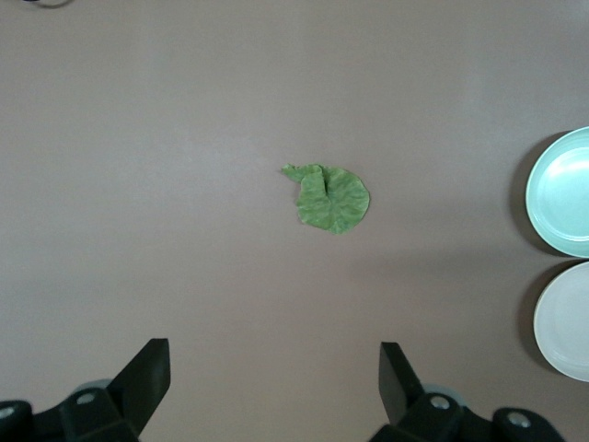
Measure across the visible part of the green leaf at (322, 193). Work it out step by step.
Physical size ~ 9.7 cm
Edge pixels: (312, 225), (332, 167)
Size in pixels = sqrt((332 - 312)**2 + (225 - 167)**2) = 61 px
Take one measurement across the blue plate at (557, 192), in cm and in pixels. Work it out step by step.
Physical size ~ 16.4 cm
Edge pixels: (557, 140), (557, 249)
Size in pixels = 249 - 140 = 109 px
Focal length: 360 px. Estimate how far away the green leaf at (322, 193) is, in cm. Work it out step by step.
Depth = focal length * physical size / size in pixels = 360 * 9.7 / 61 = 57.2 cm
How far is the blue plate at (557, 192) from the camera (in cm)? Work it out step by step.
Depth = focal length * physical size / size in pixels = 360 * 16.4 / 109 = 54.2 cm
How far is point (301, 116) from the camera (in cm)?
56.5
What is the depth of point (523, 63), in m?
0.53
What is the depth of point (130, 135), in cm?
58.7
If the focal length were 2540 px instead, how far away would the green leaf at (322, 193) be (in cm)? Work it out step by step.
Depth = focal length * physical size / size in pixels = 2540 * 9.7 / 61 = 403.9 cm
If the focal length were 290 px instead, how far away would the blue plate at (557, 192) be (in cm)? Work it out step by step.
Depth = focal length * physical size / size in pixels = 290 * 16.4 / 109 = 43.6 cm
